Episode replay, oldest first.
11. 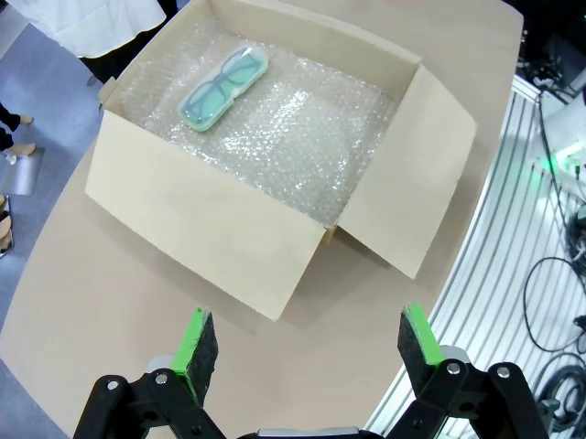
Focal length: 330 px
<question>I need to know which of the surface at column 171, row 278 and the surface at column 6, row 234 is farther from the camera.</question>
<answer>The surface at column 6, row 234 is more distant.</answer>
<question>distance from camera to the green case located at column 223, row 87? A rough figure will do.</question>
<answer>Close to 18 inches.</answer>
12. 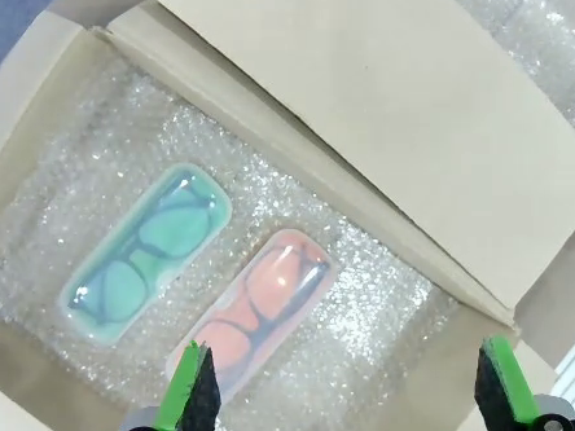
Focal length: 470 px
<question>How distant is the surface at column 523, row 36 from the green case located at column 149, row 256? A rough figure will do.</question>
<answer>Looks like 15 inches.</answer>
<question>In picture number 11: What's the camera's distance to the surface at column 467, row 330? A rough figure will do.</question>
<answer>21 inches.</answer>
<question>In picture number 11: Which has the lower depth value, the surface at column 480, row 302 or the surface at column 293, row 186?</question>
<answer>Going with the surface at column 293, row 186.</answer>
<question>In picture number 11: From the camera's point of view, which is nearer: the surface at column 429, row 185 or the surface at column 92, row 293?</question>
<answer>The surface at column 429, row 185.</answer>
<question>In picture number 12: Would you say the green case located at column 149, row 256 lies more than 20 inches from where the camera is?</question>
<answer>No.</answer>
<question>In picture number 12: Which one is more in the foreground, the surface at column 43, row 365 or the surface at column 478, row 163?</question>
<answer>The surface at column 478, row 163 is closer to the camera.</answer>
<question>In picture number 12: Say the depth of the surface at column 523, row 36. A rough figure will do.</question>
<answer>Depth: 15 inches.</answer>
